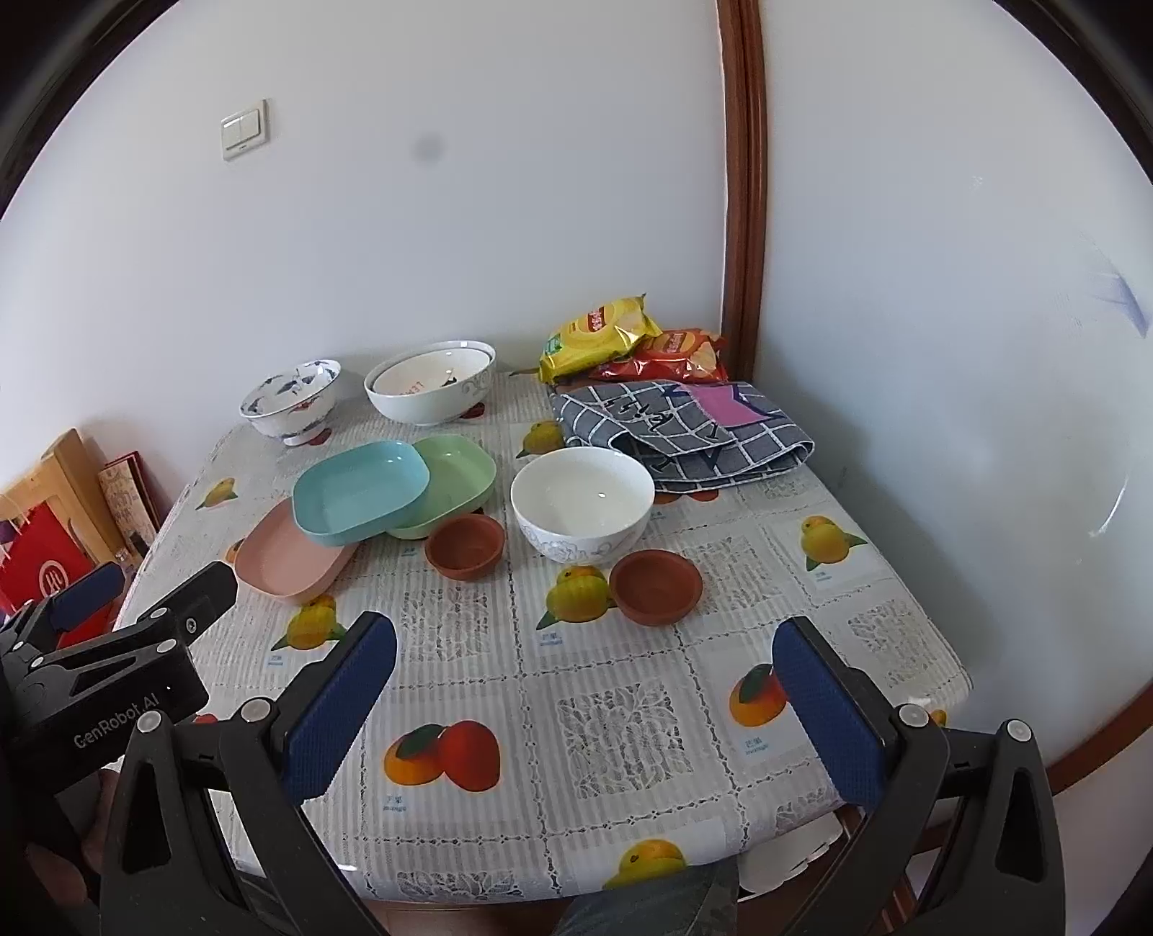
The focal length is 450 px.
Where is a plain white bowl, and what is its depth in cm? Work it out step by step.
Pixel: (582, 505)
Endpoints: (512, 506), (652, 506)
Size in the image = 652 - 512 = 140 px
Actual size ≈ 11.8 cm
Distance = focal length * actual size / size in the image = 450 * 11.8 / 140 = 37.9 cm
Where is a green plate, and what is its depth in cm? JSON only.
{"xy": [462, 472], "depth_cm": 49.4}
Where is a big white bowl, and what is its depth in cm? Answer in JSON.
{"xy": [302, 417], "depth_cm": 52.9}
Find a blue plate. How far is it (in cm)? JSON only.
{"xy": [362, 492], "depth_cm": 42.5}
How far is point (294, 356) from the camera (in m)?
0.625
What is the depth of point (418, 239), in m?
0.578
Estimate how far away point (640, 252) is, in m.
0.669
